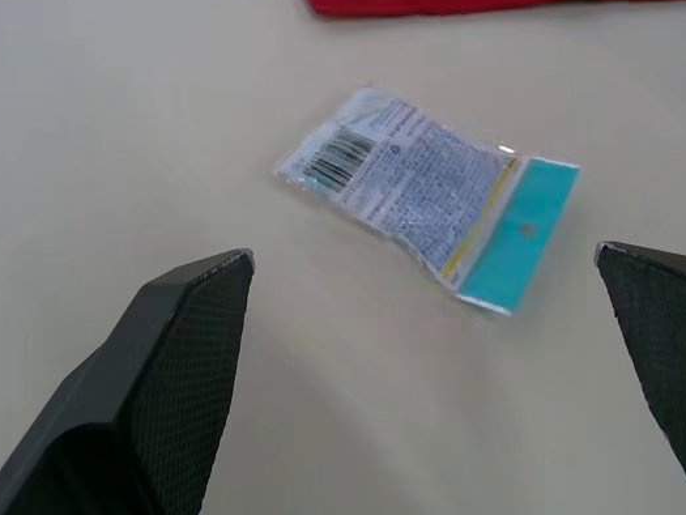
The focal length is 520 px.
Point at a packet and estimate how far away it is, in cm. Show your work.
Pixel: (474, 209)
Opposite edges: (307, 136), (544, 244)
Size in pixels = sqrt((544 - 307)^2 + (244 - 136)^2) = 260 px
Actual size ≈ 9.2 cm
Depth = focal length * actual size / size in pixels = 520 * 9.2 / 260 = 18.4 cm
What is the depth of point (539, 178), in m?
0.197
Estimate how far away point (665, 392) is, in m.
0.079
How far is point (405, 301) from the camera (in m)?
0.162
